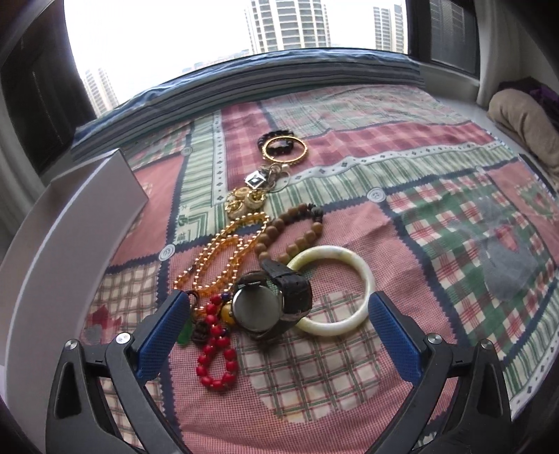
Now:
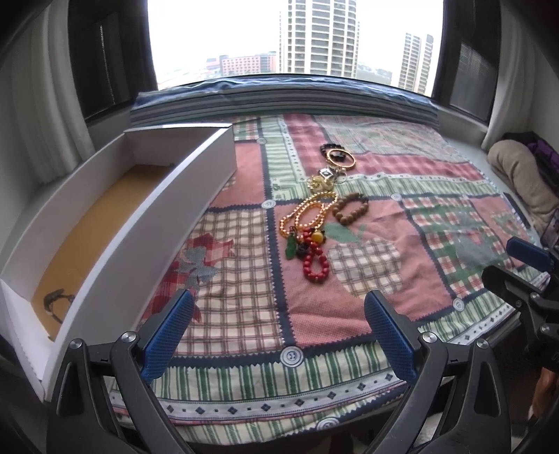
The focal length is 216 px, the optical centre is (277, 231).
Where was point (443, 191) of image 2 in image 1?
[449, 167]
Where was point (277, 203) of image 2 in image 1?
[177, 248]
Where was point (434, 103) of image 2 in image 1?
[413, 59]
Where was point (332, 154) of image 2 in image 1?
[272, 146]
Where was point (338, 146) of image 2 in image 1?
[284, 133]
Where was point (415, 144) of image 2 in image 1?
[399, 108]
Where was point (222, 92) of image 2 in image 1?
[149, 103]
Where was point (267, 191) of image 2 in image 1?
[170, 230]
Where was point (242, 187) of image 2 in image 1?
[145, 228]
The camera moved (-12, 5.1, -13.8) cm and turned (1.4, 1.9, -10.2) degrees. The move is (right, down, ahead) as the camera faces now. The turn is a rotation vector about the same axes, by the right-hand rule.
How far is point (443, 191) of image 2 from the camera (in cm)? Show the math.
Match in image 1: (449, 167)
Lens distortion: too large to triangulate
Depth: about 39.6 cm
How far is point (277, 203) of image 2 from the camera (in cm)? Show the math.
Match in image 1: (177, 248)
Lens distortion: too large to triangulate
Depth: about 35.5 cm
